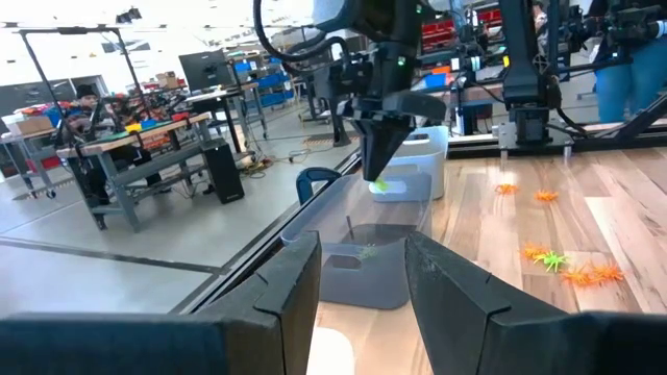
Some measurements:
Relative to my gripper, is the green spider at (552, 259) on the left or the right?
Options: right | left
right
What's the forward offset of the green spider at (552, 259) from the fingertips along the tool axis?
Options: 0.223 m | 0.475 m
0.223 m
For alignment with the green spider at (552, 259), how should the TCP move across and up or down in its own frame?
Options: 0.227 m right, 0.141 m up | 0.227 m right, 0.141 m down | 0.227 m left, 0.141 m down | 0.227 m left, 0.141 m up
0.227 m right, 0.141 m down
